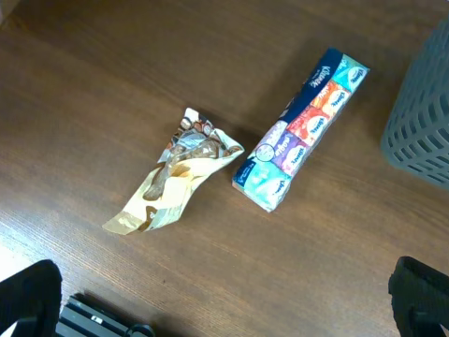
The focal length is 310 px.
Question: Would a 6 inches slot accommodate the colourful tissue pack @ (264, 176) widthwise? Reply YES or NO.
Answer: YES

Question: how long the colourful tissue pack @ (264, 176) in real life
Roughly is fine.
Answer: ~10 inches

Question: What's the straight distance from the gold snack wrapper @ (202, 150) over to the colourful tissue pack @ (264, 176)? Roughly is fine.
Answer: ~4 inches

